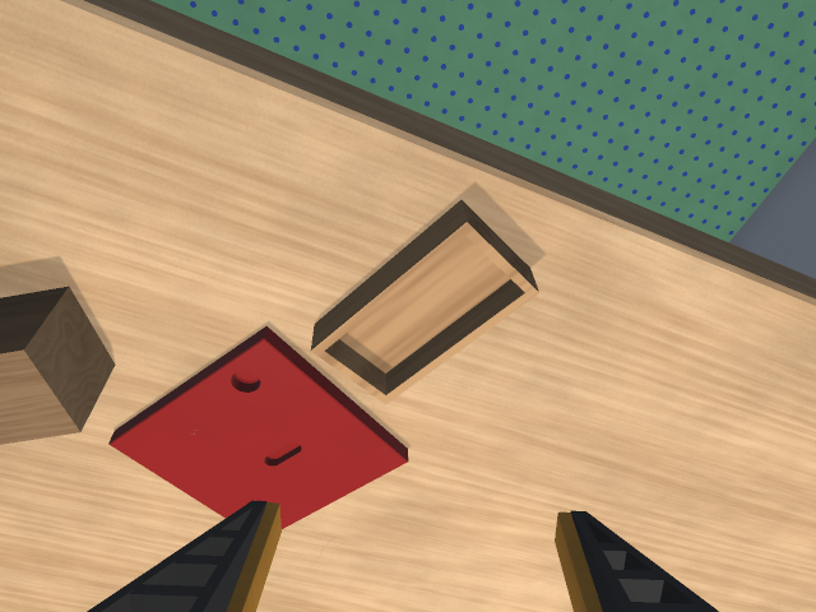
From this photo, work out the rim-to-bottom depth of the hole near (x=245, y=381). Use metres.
0.005 metres.
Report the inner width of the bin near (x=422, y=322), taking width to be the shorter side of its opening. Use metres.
0.033 metres.
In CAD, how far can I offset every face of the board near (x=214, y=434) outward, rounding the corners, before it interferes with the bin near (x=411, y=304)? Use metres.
0.015 metres.
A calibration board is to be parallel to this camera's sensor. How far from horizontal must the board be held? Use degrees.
36°.
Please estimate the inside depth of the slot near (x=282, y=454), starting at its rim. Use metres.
0.004 metres.
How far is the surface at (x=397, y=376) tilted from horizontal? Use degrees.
89°.
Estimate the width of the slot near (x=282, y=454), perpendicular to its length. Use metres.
0.007 metres.
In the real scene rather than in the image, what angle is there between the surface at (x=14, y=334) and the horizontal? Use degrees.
90°.
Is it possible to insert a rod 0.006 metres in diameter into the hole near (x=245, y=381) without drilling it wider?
Yes.
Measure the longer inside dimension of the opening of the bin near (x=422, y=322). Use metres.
0.071 metres.
